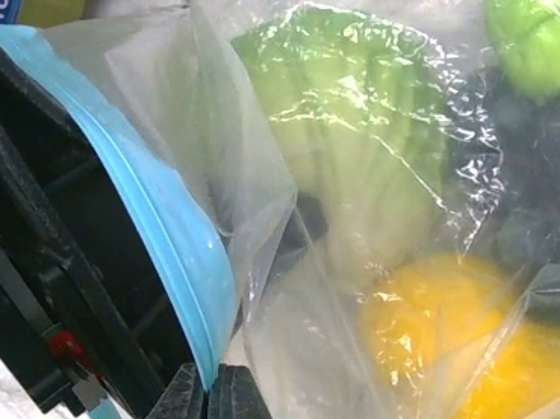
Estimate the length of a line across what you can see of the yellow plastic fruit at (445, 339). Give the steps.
True size ≈ 6.7 cm
Opposite edges: (380, 285), (532, 413)
Apparent size = √((532 − 380)² + (413 − 285)²) = 199 px
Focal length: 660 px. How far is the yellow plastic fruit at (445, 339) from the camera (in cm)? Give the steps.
Distance from the camera = focal length × true size / apparent size = 660 × 6.7 / 199 = 22.2 cm
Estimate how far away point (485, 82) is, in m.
0.226
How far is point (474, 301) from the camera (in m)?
0.225
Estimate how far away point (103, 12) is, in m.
0.329
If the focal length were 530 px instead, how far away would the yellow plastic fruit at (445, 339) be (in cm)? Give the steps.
Distance from the camera = focal length × true size / apparent size = 530 × 6.7 / 199 = 17.8 cm
